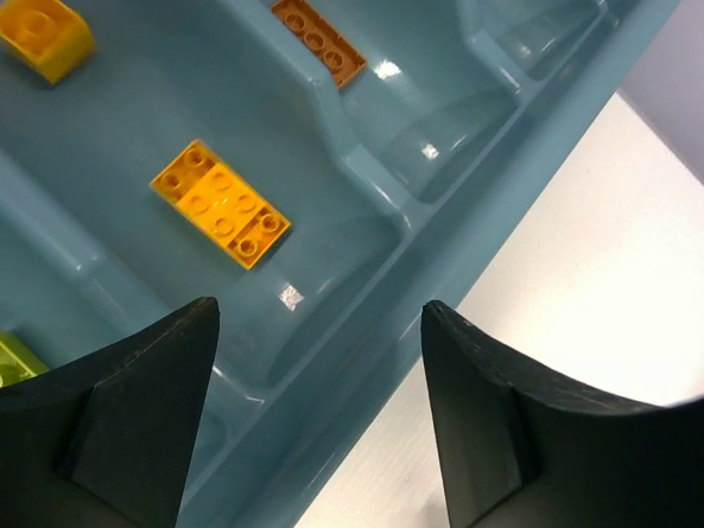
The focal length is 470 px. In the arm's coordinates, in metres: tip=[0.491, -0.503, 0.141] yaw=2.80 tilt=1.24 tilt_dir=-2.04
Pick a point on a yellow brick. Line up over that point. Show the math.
Yellow brick: pixel (46, 35)
Going straight down, the gripper lands at: (259, 347)
Gap right in the picture ~ -0.115 m
Gap up in the picture ~ 0.138 m
Picture right, in the arm's axes = (cos(yaw), sin(yaw)) = (cos(2.80), sin(2.80)) = (-0.942, 0.335)
Picture up, in the arm's axes = (-sin(yaw), cos(yaw)) = (-0.335, -0.942)
Move = gap right * picture right + gap up * picture up = -0.115 * (-0.942, 0.335) + 0.138 * (-0.335, -0.942) = (0.062, -0.169) m
Target = tip + move = (0.491, -0.503) + (0.062, -0.169) = (0.553, -0.672) m
Length of the move = sqrt(0.062**2 + (-0.169)**2) = 0.180 m
Lined up before moving (within 0.02 m)? 0.180 >= 0.02, so no
